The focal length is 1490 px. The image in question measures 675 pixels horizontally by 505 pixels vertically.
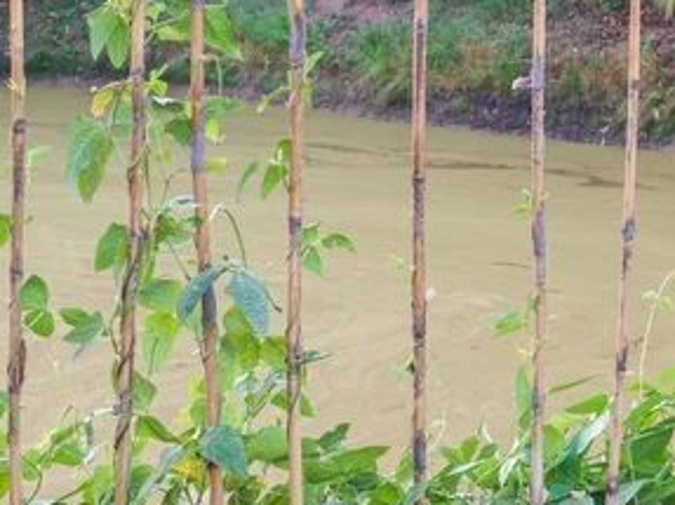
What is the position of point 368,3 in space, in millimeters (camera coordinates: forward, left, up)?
(11825, -241, 1976)

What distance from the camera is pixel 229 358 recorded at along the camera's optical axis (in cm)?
168

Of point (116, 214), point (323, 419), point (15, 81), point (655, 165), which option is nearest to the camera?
point (15, 81)

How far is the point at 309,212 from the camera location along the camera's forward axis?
660 cm

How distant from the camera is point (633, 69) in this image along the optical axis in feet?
5.47

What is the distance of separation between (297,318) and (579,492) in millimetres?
400

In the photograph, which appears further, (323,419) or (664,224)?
(664,224)

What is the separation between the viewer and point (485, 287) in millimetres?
5345

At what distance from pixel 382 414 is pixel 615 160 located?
4728 mm

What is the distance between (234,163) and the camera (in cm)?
840

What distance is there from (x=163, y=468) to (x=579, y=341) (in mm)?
3179

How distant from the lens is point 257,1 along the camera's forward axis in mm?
12348

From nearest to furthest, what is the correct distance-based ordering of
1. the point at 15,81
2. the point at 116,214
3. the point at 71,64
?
the point at 15,81
the point at 116,214
the point at 71,64

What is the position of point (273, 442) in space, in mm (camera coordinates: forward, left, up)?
(1718, 73, -219)

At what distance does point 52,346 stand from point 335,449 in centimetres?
281

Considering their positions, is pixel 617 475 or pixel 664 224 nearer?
pixel 617 475

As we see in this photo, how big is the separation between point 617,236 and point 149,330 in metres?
4.82

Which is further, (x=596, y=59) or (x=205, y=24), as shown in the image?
(x=596, y=59)

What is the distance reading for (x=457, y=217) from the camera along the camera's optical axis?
666 cm

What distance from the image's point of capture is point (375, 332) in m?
4.78

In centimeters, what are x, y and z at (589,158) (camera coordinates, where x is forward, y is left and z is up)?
(851, -141, 53)

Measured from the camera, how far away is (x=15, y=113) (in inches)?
62.3

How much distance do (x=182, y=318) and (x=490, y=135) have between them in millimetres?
7960
